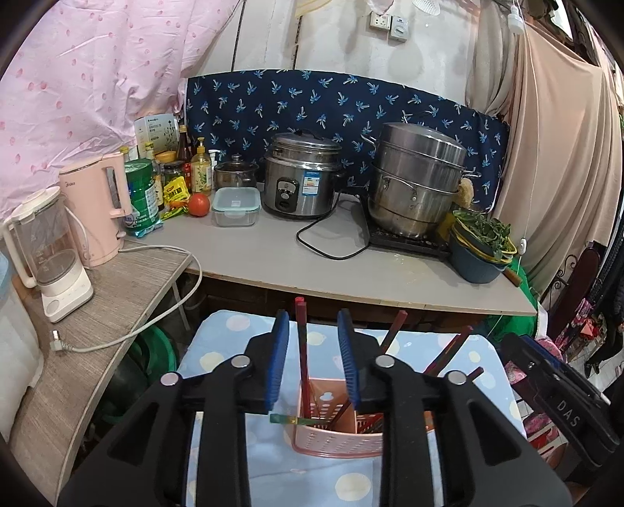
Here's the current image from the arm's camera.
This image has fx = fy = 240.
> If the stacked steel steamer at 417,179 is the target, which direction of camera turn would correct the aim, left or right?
Right.
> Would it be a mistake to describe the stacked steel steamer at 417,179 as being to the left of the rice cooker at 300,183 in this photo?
Yes.
